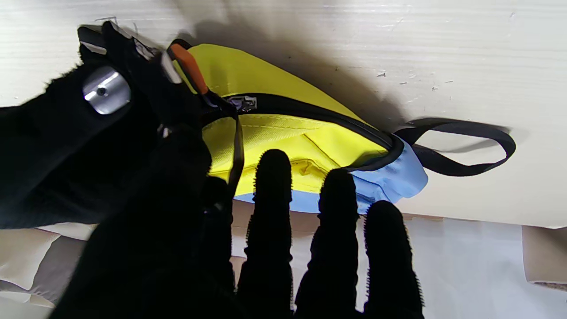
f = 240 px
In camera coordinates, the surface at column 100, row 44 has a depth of 20.9 cm.
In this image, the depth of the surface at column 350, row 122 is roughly 20.5 cm.
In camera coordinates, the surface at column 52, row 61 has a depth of 26.2 cm.
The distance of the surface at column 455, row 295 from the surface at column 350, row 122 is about 68.7 cm.
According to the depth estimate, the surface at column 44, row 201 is 10.9 cm from the camera.
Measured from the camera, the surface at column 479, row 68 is 19.1 cm away.
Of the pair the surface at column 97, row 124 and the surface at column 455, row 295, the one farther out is the surface at column 455, row 295.
